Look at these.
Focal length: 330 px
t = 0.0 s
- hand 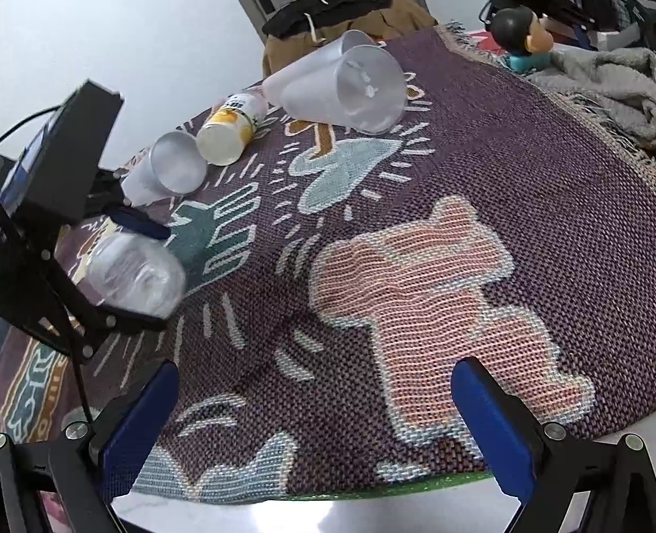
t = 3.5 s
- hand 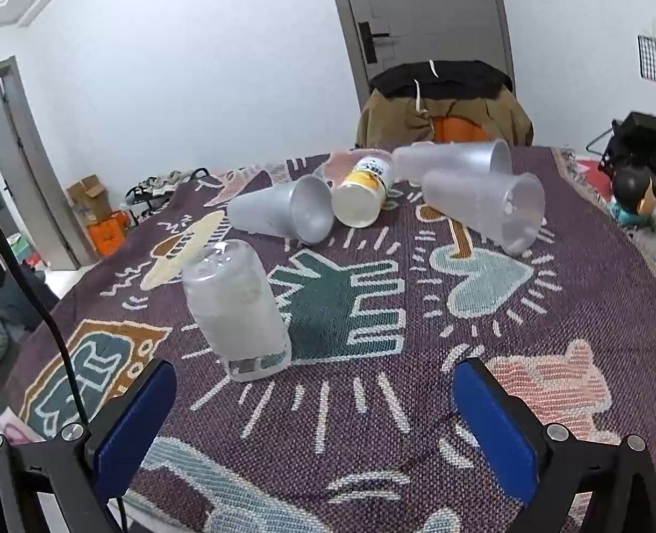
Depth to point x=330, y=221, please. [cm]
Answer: 43.5 centimetres.
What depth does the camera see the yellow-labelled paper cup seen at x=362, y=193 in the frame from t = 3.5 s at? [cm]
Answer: 40.4 centimetres.
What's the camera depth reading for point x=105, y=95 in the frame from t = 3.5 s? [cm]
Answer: 170.3 centimetres.
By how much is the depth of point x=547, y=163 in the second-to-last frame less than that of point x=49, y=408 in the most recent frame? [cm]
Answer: 6.9 centimetres.
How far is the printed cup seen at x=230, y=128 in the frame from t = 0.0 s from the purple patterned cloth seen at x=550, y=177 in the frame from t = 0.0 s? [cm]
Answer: 34.1 centimetres.
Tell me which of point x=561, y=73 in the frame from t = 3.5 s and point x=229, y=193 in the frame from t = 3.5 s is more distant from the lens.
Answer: Point x=561, y=73 in the frame from t = 3.5 s.
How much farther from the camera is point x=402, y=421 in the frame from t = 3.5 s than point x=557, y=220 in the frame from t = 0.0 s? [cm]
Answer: 4.7 centimetres.
